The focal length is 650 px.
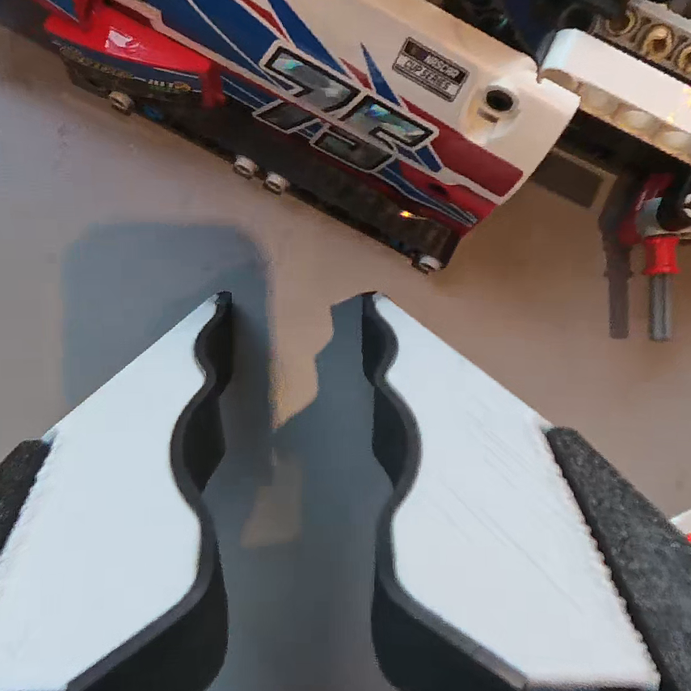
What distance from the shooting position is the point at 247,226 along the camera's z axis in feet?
0.511

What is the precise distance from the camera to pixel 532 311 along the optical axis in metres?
0.162

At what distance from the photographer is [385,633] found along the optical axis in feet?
0.247

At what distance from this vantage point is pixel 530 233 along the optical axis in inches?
6.43

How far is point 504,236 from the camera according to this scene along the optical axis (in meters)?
0.163

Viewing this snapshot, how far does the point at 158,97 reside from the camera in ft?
0.472

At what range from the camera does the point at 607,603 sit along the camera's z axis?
0.072 m

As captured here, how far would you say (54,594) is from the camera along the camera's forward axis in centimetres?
6.8

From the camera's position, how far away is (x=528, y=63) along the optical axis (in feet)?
0.362
